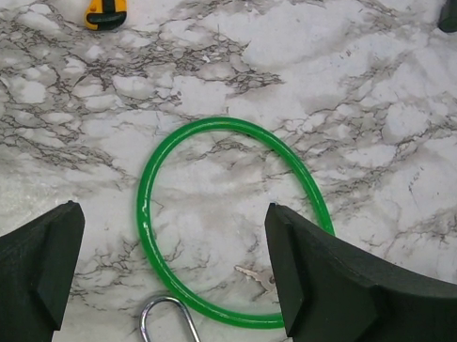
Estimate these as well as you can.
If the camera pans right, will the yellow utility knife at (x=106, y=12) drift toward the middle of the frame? no
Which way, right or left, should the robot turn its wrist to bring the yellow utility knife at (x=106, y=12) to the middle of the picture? left
